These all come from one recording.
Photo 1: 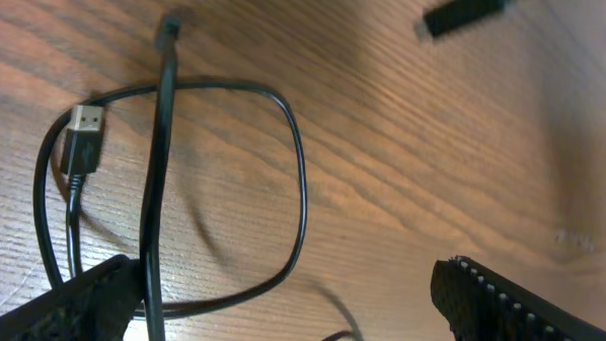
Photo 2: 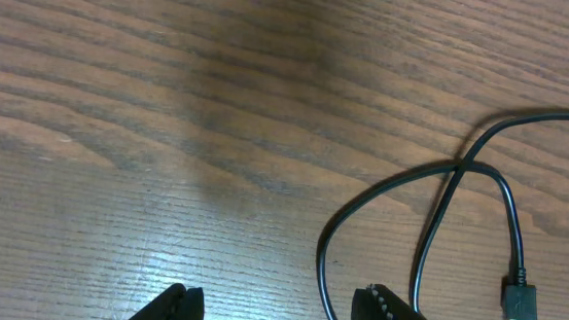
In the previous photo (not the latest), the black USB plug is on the left.
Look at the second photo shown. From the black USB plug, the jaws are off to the left as seen in the photo.
